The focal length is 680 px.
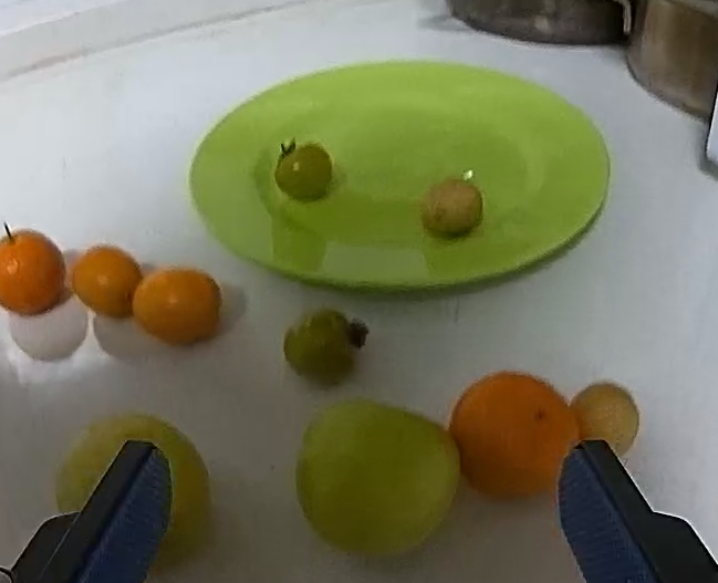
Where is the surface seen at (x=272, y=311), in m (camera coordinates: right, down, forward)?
(-0.037, 0.009, 0.292)

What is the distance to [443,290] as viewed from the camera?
0.295 m

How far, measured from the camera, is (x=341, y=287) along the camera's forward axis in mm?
300

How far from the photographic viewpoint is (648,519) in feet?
0.291

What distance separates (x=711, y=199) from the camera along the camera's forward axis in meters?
0.332

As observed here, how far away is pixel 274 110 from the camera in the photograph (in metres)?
0.399

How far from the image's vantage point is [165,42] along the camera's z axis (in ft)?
1.805

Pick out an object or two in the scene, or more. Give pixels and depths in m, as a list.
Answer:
- green apple-like fruit [378,477]: 0.182 m
- orange citrus [513,433]: 0.199 m

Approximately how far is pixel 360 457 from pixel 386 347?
9.2cm

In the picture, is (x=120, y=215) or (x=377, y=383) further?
(x=120, y=215)

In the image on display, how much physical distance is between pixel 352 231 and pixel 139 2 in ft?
1.216

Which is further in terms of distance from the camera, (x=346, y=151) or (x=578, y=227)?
(x=346, y=151)

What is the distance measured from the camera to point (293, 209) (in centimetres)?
33.8

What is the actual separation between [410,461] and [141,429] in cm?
8.1

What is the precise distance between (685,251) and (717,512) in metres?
0.143

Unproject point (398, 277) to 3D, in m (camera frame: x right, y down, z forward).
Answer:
(0.016, -0.006, 0.276)

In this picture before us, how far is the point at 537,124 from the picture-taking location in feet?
1.220

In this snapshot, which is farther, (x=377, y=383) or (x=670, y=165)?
(x=670, y=165)
